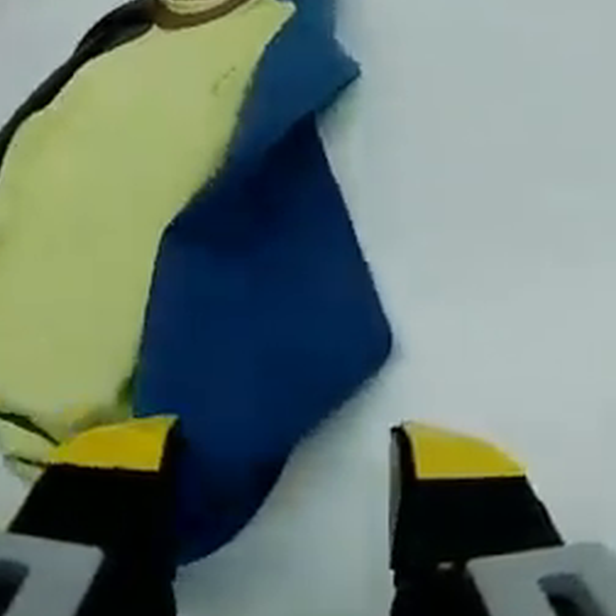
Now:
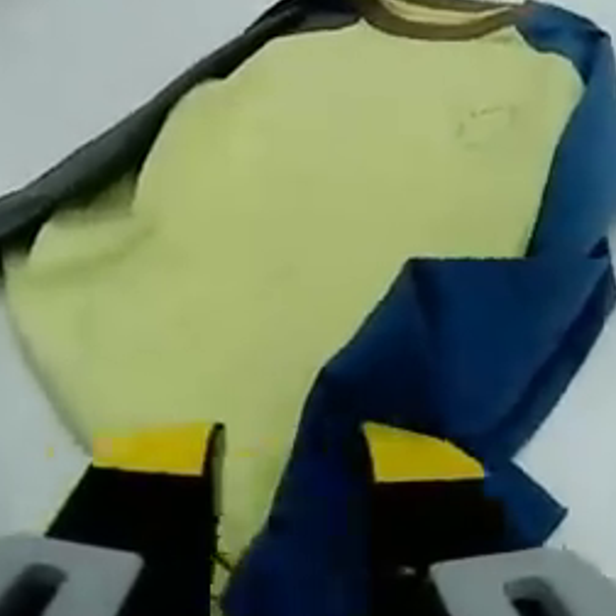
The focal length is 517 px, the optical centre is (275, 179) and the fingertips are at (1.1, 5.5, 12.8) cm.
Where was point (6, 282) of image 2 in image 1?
out of view
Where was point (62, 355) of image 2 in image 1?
out of view
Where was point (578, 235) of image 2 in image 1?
[267, 137]
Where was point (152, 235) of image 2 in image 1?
[4, 244]
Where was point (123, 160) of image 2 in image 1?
out of view
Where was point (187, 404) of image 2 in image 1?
[50, 373]
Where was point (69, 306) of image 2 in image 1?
out of view
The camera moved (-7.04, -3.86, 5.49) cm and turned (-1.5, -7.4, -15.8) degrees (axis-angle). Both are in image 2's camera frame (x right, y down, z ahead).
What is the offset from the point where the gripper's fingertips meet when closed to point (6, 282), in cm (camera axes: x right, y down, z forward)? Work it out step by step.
In image 1: out of view, so can't triangulate
Estimated depth ~ 25.8 cm
Right of the camera ~ -15.1 cm
Down from the camera ~ 5.8 cm
Offset = (right, down, depth) - fingertips = (-15.1, 5.8, 25.8) - (1.1, 5.5, 12.8) = (-16.2, 0.3, 13.0) cm
Between the fingers? no
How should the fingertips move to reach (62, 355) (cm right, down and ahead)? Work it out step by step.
In image 1: out of view, so can't triangulate
Estimated depth ~ 19.3 cm
Right of the camera ~ -8.9 cm
Down from the camera ~ 7.3 cm
Offset = (right, down, depth) - fingertips = (-8.9, 7.3, 19.3) - (1.1, 5.5, 12.8) = (-10.0, 1.8, 6.5) cm
Between the fingers? no
